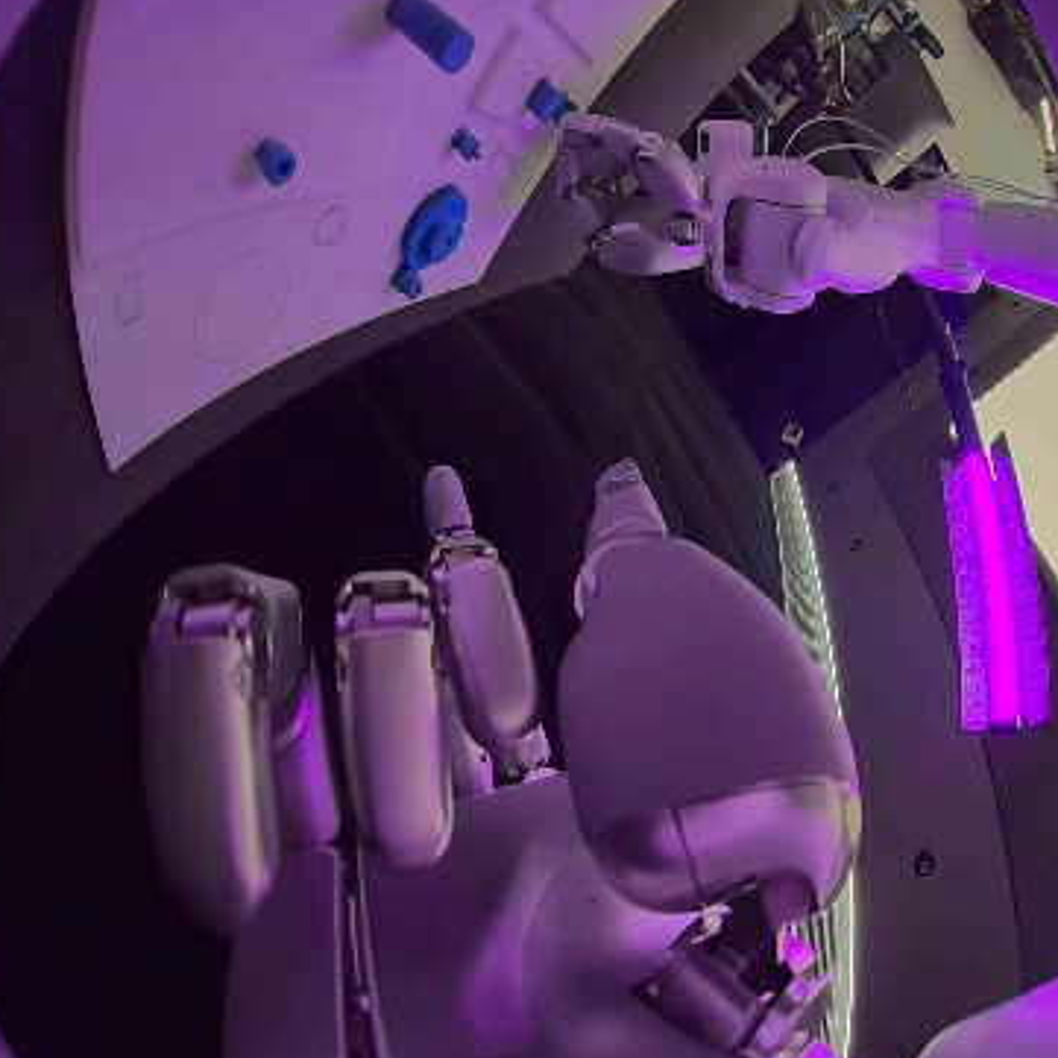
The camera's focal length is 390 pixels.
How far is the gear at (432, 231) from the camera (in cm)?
24.8
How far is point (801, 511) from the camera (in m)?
2.23
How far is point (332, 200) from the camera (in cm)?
16.5
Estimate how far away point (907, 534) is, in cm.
143.2
